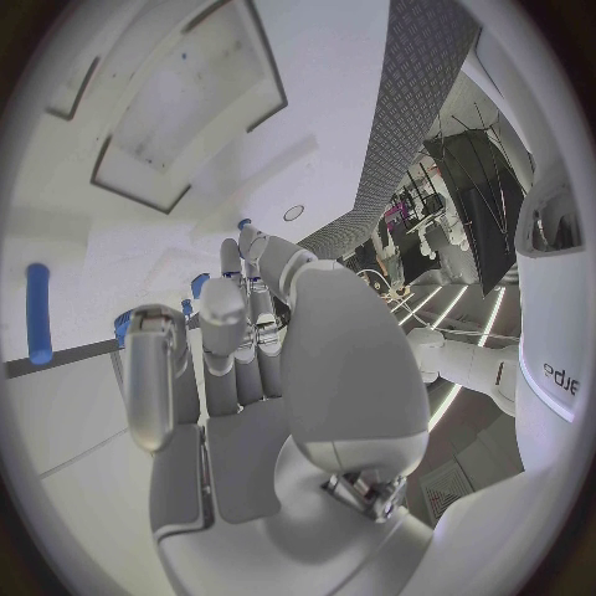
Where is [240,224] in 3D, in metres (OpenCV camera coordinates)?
(-0.042, -0.048, 0.128)

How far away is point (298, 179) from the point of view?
119mm

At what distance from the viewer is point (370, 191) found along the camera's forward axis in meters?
0.208

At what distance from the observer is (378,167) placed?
154 mm

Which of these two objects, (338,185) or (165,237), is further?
(338,185)

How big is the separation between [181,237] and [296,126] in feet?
0.330

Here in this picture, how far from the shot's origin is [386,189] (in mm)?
224

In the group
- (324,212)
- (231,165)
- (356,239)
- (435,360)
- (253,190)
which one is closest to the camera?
(231,165)

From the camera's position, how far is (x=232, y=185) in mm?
93

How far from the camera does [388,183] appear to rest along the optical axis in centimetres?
20.3

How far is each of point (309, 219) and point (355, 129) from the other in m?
0.105

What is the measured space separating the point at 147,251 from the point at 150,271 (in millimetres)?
28

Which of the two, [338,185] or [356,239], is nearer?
[338,185]

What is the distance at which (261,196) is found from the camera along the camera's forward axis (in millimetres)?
115

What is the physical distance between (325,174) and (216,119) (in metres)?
0.108

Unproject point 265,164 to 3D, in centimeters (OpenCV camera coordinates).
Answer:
(-1.7, -6.6, 9.0)

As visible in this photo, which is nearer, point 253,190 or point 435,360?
point 253,190

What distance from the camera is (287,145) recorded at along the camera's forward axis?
8.6 centimetres

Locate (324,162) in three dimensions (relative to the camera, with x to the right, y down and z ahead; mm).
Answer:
(26, -85, 113)

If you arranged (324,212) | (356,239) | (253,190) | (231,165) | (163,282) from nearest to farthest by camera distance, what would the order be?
(231,165) < (253,190) < (163,282) < (324,212) < (356,239)

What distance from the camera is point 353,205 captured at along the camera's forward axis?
22.4 centimetres

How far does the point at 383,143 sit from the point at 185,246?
0.193 metres

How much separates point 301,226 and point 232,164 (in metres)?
0.131
